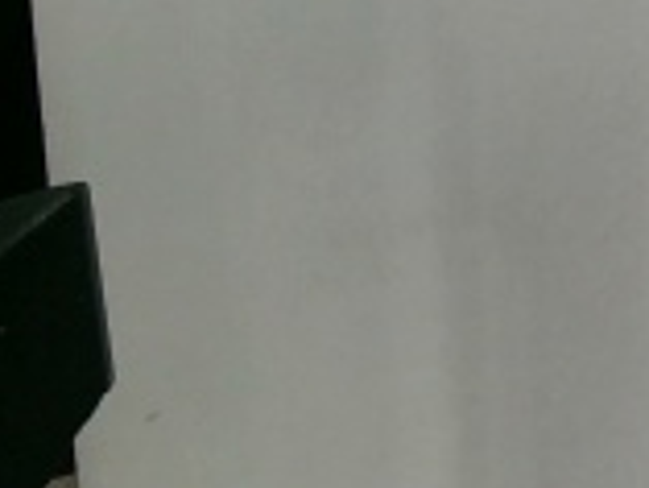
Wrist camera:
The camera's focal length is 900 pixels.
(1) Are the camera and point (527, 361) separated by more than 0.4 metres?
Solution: no
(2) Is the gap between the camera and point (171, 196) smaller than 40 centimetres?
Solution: yes
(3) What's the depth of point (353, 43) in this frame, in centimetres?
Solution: 19.4
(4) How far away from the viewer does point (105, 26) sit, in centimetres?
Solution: 20.8
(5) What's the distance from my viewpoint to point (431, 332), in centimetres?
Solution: 19.5
